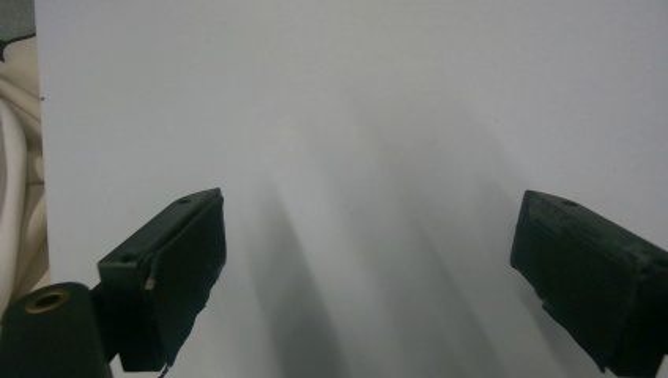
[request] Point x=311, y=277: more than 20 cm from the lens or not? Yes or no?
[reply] no
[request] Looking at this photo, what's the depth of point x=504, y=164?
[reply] approximately 14.3 cm
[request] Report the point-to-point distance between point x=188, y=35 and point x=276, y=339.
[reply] approximately 16.4 cm
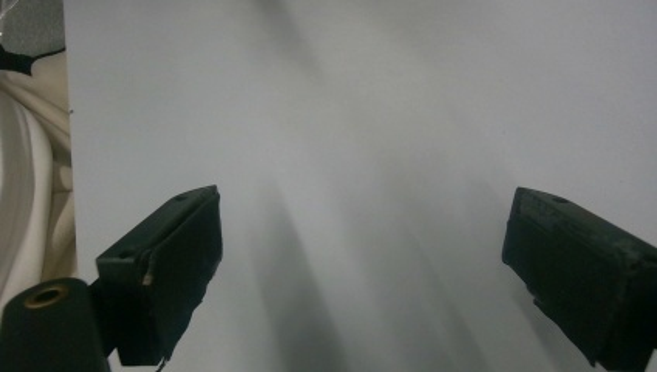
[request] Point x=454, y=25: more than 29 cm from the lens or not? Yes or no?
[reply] no
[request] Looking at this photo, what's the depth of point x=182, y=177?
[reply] approximately 15.5 cm
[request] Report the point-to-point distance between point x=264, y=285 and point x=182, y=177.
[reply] approximately 6.6 cm
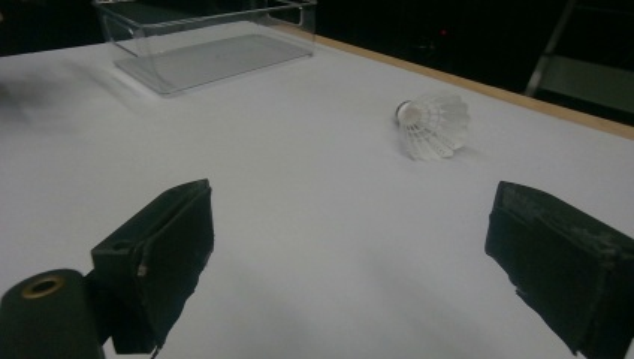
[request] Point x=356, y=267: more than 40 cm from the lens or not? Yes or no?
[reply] no
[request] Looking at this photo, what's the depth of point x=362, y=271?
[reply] approximately 19.6 cm
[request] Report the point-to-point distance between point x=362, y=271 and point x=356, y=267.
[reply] approximately 0.5 cm
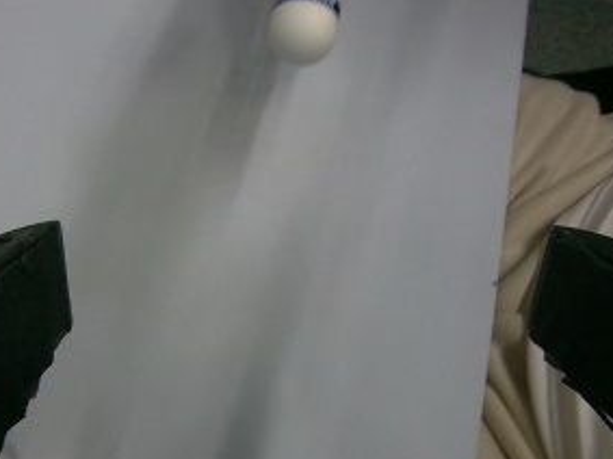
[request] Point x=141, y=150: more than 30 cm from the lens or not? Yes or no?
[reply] no
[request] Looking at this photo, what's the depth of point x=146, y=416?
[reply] approximately 20.5 cm
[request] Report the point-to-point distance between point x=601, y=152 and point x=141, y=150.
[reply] approximately 30.9 cm
